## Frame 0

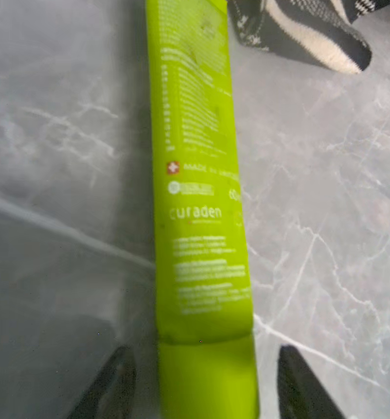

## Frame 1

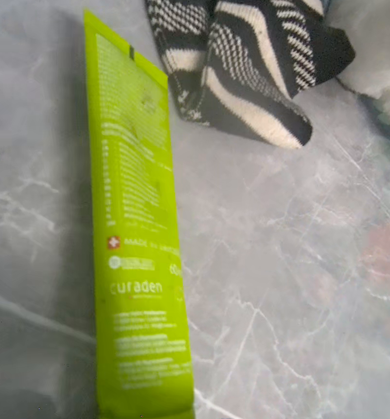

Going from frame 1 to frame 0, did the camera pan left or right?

left

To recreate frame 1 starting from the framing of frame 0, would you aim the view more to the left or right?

right

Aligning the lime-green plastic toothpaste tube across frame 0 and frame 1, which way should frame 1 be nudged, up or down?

up

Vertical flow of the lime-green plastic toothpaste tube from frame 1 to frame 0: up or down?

up

